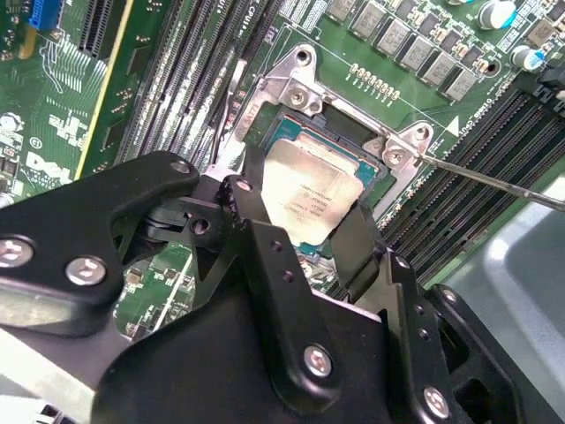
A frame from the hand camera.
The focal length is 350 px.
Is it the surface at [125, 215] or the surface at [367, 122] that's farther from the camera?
The surface at [367, 122]
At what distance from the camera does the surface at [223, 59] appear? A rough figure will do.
130 mm
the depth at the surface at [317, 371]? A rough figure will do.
62 mm
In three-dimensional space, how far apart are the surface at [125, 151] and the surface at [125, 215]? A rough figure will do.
77 mm
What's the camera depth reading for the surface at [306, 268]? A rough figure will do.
173 mm
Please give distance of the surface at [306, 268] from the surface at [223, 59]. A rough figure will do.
102 mm
